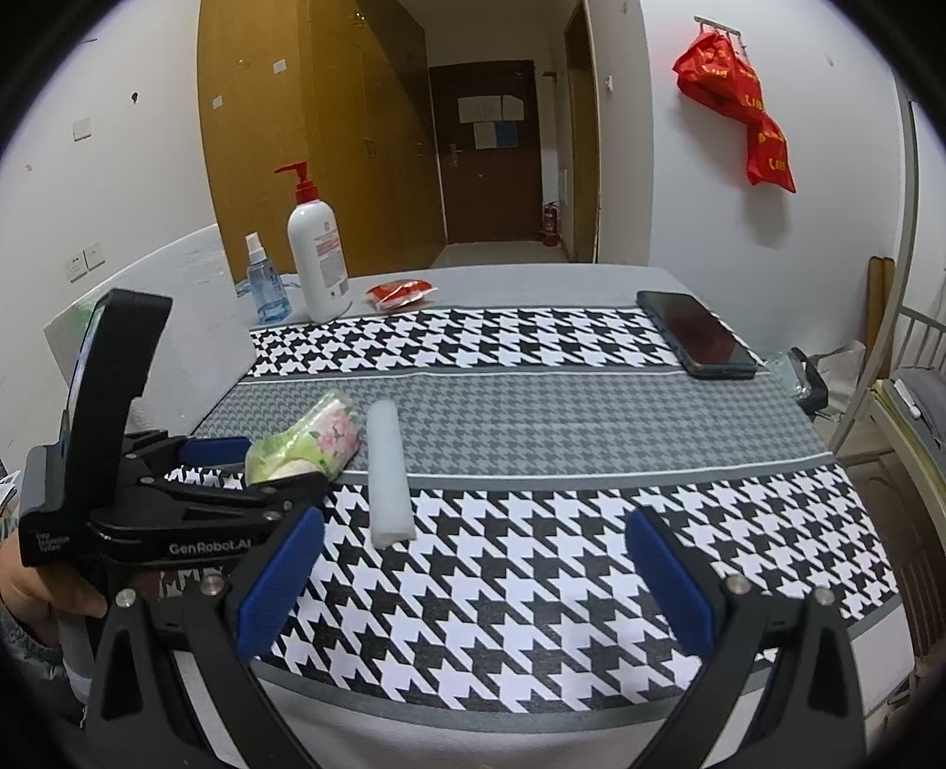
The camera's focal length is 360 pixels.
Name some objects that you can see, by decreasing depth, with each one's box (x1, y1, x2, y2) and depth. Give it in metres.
1. red fire extinguisher: [543, 203, 560, 247], 3.330 m
2. brown door: [430, 61, 542, 243], 3.178 m
3. brown door: [565, 4, 600, 263], 2.439 m
4. blue spray bottle: [245, 232, 291, 324], 0.431 m
5. red snack packet: [366, 280, 437, 311], 0.390 m
6. white pump bottle: [276, 161, 352, 324], 0.345 m
7. black smartphone: [637, 291, 757, 379], 0.275 m
8. white foam box: [44, 224, 256, 435], 0.269 m
9. white plastic tube: [367, 400, 417, 549], 0.174 m

